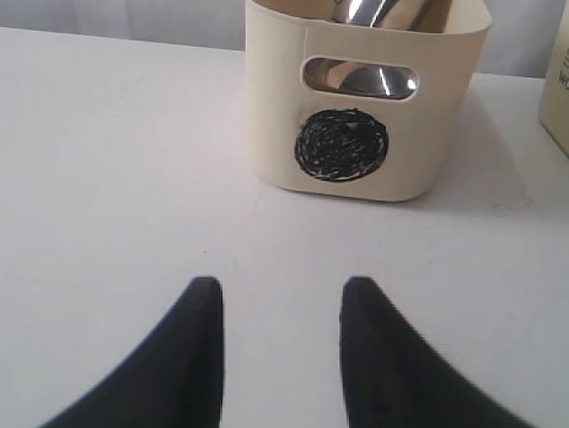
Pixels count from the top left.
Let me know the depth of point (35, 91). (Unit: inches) ~22.6 in
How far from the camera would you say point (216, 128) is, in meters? ~0.549 m
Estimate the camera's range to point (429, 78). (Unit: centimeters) ~39.9 cm
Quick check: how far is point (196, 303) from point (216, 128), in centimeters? ~45.6 cm
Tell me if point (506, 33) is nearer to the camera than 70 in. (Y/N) Y
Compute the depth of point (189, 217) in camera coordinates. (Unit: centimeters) ~43.9 cm
